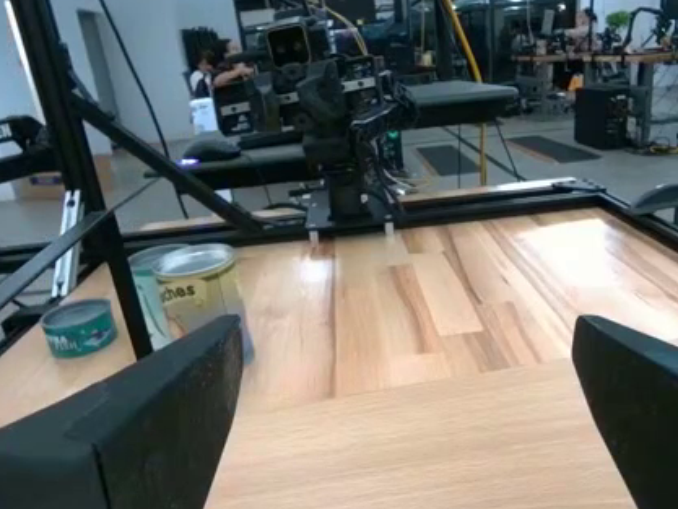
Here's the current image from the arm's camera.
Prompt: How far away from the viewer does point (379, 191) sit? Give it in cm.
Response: 78.4 centimeters

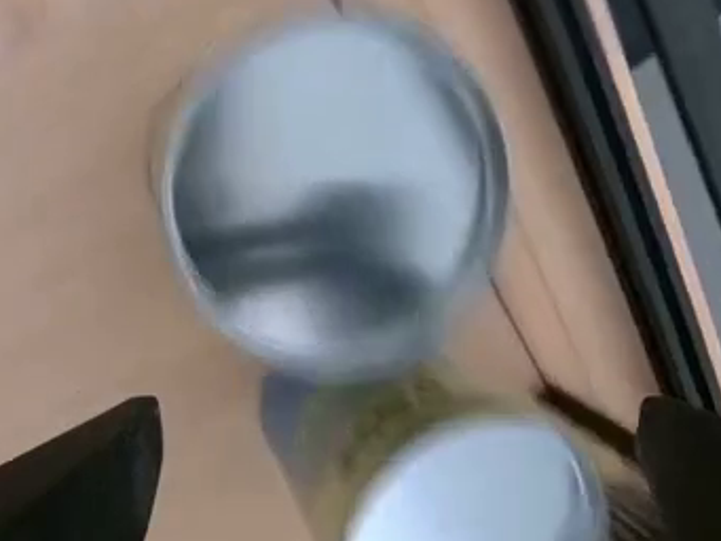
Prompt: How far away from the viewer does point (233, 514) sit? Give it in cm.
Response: 25.2 centimeters

